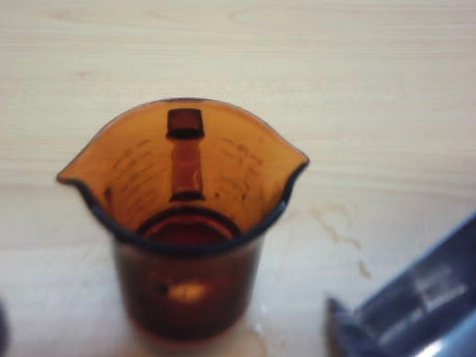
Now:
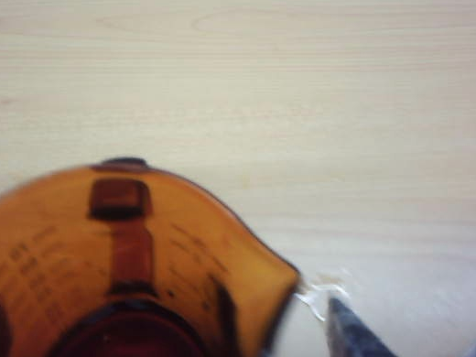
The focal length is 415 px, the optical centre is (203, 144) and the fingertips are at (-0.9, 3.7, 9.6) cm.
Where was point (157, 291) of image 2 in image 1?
[207, 196]
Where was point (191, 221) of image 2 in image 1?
[236, 133]
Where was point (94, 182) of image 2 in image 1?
[170, 111]
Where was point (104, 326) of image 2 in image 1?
[171, 223]
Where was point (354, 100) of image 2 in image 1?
[365, 80]
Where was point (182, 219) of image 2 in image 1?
[229, 133]
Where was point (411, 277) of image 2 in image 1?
[399, 207]
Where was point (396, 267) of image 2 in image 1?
[388, 200]
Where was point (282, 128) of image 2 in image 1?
[303, 100]
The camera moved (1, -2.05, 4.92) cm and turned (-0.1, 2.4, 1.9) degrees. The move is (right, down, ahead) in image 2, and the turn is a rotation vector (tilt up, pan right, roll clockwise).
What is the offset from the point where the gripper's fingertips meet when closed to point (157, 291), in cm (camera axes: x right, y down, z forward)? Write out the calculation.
Same point in image 1: (207, 196)
Lens distortion: small
With the camera's turn undone = (207, 196) rotated by (0.1, -2.4, -1.9) degrees = (191, 195)
Shift in y = 195 − 291 = -96 px
Pixels from centre = 195 − 144 = 51 px
Depth = (focal length × move down − pixels from centre × move ahead) / shift = (415 × (-2.05) − 51 × 4.92) / (-96) = (-850.75 − 250.92) / (-96) = -1101.67 / (-96) = 11.5 cm
Right of the camera = (x − centre x) × depth / focal length = (157 − 203) × 11.5 / 415 = -1.3 cm
Down from the camera = (y − centre y) × depth / focal length = (291 − 144) × 11.5 / 415 = 4.1 cm
Offset = (right, down, depth) − fingertips = (-1.3, 4.1, 11.5) − (-0.9, 3.7, 9.6) = (-0.4, 0.4, 1.9) cm
Is that point where the fingertips would close? maybe
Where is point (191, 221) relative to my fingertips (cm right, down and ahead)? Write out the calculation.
Same point in image 1: (236, 133)
Lens distortion: small
With the camera's turn undone = (236, 133) rotated by (0.1, -2.4, -1.9) degrees = (218, 132)
Shift in y = 132 − 221 = -89 px
Pixels from centre = 132 − 144 = -12 px
Depth = (focal length × move down − pixels from centre × move ahead) / shift = (415 × (-2.05) − (-12) × 4.92) / (-89) = (-850.75 − (-59.04)) / (-89) = -791.71 / (-89) = 8.9 cm
Right of the camera = (x − centre x) × depth / focal length = (191 − 203) × 8.9 / 415 = -0.3 cm
Down from the camera = (y − centre y) × depth / focal length = (221 − 144) × 8.9 / 415 = 1.7 cm
Offset = (right, down, depth) − fingertips = (-0.3, 1.7, 8.9) − (-0.9, 3.7, 9.6) = (0.6, -2.0, -0.7) cm
Is that point where the fingertips would close? no
